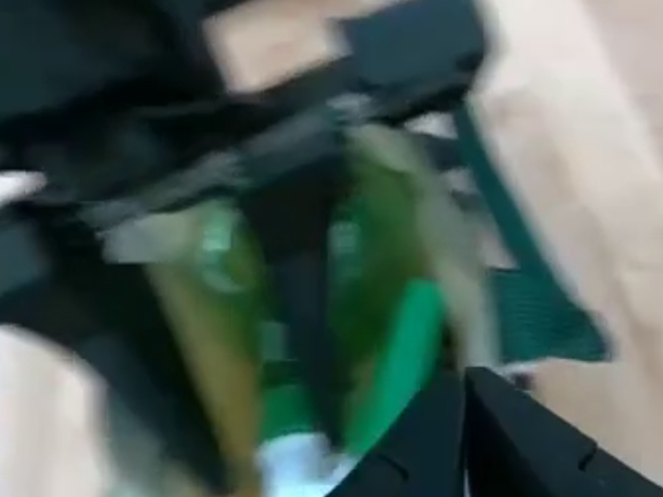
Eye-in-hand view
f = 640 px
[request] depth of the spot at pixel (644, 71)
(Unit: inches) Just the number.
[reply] 13.9
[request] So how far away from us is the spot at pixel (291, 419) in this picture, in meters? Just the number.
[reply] 0.190
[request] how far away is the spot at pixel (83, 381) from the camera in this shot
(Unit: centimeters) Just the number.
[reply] 40.6
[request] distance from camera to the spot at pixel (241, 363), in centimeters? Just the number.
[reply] 20.6
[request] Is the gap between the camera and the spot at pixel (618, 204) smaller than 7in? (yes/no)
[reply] No.
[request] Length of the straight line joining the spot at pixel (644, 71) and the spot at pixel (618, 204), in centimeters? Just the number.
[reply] 9.1
